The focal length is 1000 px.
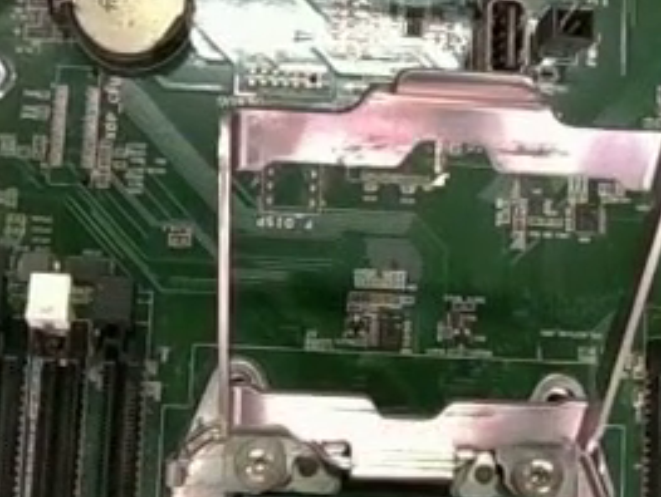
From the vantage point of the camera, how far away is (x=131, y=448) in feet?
0.550

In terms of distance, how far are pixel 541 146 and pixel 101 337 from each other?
7.6cm

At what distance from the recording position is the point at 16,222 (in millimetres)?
173

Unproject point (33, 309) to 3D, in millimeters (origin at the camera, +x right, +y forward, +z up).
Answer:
(-46, 153, -10)

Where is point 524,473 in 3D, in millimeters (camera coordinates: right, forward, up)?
(32, 165, -37)

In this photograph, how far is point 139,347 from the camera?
171 mm

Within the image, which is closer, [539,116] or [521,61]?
[539,116]

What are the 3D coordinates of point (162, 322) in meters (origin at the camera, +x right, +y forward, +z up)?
(-0.029, 0.173, -0.013)

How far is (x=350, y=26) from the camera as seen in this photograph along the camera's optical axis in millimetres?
180

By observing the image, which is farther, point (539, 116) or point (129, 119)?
point (129, 119)

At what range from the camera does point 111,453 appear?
16.7 centimetres

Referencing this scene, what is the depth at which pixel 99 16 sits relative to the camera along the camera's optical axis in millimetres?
173

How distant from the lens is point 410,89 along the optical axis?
124 mm

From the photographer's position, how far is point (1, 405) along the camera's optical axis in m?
0.167

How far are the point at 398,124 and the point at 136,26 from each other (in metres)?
0.065

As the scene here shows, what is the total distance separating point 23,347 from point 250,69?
6.3 cm

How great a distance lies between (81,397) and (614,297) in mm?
94

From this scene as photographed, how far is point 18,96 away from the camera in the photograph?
6.94 inches

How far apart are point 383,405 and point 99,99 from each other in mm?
74

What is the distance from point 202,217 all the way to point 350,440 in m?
0.047

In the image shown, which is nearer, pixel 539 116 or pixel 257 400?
pixel 539 116
